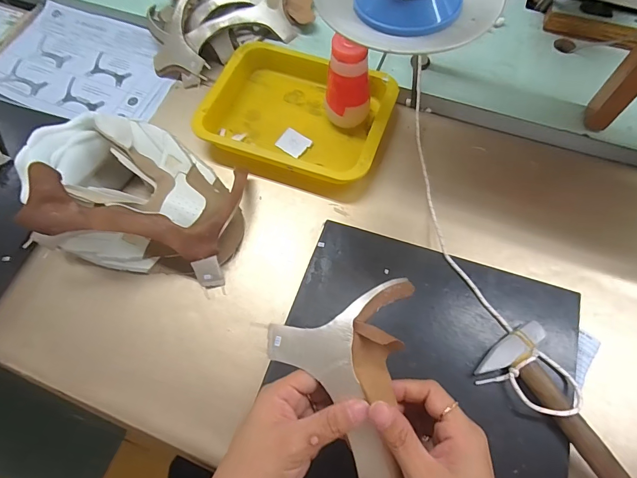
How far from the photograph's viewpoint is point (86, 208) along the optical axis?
415 mm

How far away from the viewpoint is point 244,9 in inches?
22.54

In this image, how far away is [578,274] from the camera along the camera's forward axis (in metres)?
0.450

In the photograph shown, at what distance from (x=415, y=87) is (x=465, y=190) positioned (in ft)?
0.545

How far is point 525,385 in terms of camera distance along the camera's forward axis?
1.207ft

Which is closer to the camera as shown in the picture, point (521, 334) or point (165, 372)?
point (521, 334)

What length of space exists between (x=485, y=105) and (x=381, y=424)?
1.542 ft

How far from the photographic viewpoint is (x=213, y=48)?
1.942ft

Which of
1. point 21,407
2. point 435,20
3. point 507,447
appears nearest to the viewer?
point 435,20

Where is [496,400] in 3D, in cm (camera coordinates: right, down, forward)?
(18.4, 16.5, 37.8)

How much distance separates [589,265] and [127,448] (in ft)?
3.773

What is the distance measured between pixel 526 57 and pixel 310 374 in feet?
1.878

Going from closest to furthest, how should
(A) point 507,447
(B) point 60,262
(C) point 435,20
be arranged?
1. (C) point 435,20
2. (A) point 507,447
3. (B) point 60,262

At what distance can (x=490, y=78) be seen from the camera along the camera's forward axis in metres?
0.547

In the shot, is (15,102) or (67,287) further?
(15,102)

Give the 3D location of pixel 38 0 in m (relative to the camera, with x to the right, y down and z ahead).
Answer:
(-0.500, -0.427, 0.686)

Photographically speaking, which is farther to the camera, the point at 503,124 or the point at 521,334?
the point at 503,124

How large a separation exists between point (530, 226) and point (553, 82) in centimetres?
23.5

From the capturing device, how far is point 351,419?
10.09 inches

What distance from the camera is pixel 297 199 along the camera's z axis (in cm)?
50.6

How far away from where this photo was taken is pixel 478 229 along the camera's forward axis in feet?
1.548

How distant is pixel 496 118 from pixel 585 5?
9.65 inches

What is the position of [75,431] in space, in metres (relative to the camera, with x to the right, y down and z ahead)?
(-0.694, 0.551, 1.093)
